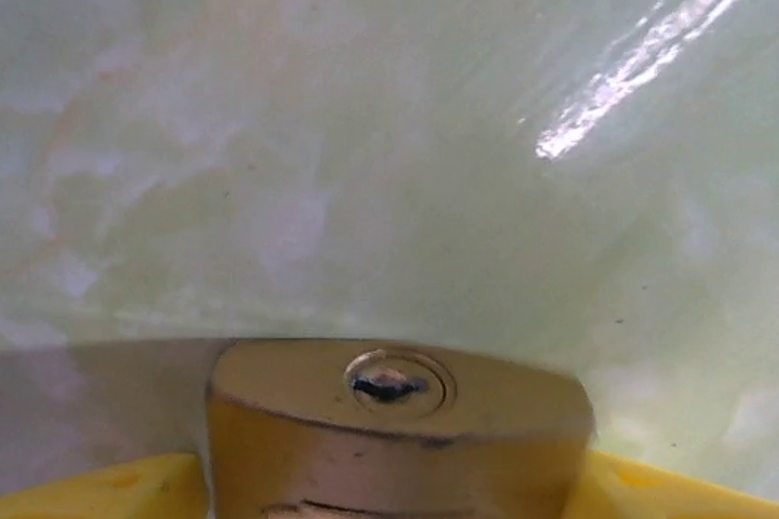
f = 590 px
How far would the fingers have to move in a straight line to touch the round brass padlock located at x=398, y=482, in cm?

2 cm.

